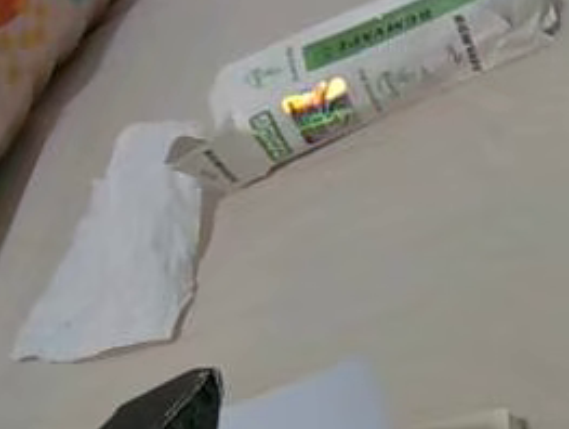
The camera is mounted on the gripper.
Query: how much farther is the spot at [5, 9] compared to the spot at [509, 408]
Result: 238 mm
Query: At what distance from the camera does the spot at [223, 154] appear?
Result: 368 mm
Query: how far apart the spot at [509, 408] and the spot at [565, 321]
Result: 31 mm
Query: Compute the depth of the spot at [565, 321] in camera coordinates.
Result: 243 mm
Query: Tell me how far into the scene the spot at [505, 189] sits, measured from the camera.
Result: 294 mm
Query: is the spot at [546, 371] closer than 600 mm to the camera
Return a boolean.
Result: true
